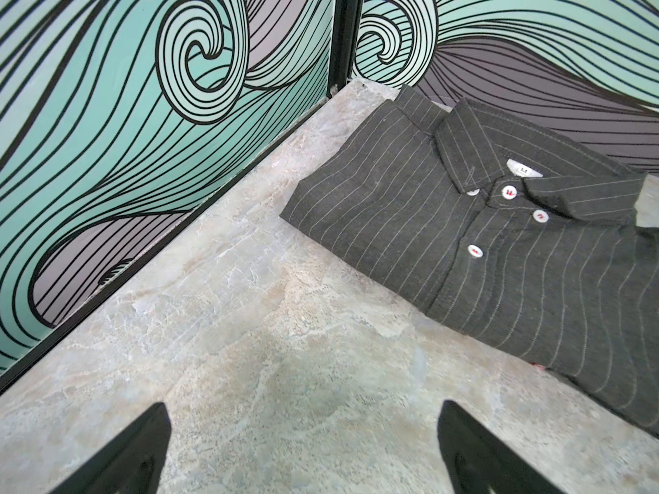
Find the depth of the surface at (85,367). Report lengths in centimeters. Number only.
16.5
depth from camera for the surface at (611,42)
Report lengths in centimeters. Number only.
33.8
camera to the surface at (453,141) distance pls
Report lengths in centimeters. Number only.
29.5
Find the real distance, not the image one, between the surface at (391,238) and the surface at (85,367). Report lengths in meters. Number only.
0.229
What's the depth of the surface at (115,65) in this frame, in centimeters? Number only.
18.9
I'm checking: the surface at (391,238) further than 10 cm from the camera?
Yes
